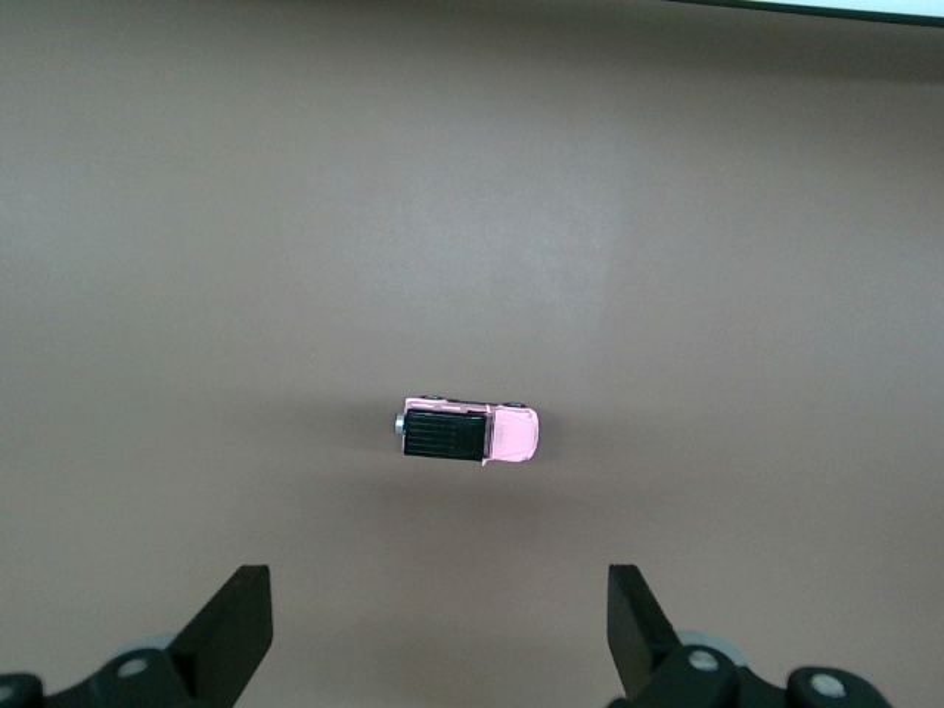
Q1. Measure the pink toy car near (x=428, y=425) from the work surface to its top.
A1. Roughly 5.0cm

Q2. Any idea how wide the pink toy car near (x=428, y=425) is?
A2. Roughly 5.0cm

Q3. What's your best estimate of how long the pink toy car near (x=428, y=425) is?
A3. Roughly 13.1cm

